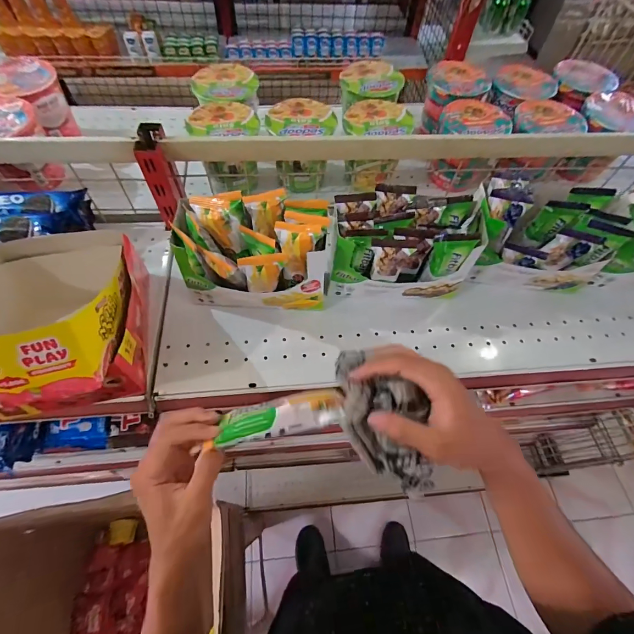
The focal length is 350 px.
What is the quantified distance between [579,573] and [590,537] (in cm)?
157.4

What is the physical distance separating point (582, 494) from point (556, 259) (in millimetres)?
1535

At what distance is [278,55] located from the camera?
1.389 m

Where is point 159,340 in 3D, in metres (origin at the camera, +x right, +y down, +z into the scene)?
(-0.207, 0.031, 0.455)

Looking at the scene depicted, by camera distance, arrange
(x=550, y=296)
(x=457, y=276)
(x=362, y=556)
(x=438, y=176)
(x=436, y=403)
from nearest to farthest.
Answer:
1. (x=436, y=403)
2. (x=457, y=276)
3. (x=550, y=296)
4. (x=438, y=176)
5. (x=362, y=556)

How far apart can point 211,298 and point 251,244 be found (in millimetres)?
105

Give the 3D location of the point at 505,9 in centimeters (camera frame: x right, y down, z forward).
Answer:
(69.0, -112.4, 126.5)

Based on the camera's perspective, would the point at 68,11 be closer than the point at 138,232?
No

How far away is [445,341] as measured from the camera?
0.469 metres

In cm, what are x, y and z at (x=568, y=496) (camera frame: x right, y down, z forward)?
(107.4, 76.7, 147.5)

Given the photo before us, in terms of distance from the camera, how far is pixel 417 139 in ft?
1.639

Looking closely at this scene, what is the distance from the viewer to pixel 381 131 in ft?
1.740

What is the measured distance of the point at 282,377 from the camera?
1.423ft

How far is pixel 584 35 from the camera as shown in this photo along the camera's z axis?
78.0cm

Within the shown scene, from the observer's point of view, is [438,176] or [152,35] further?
[152,35]

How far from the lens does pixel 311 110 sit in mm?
542

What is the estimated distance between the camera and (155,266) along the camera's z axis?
0.521m

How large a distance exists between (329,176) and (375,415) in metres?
0.480

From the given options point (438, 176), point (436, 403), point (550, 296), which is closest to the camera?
point (436, 403)

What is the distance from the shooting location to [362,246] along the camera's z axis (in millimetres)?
397

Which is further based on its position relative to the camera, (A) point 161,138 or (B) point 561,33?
(B) point 561,33

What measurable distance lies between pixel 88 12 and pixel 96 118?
1.164 metres

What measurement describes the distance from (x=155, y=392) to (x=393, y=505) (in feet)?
3.958
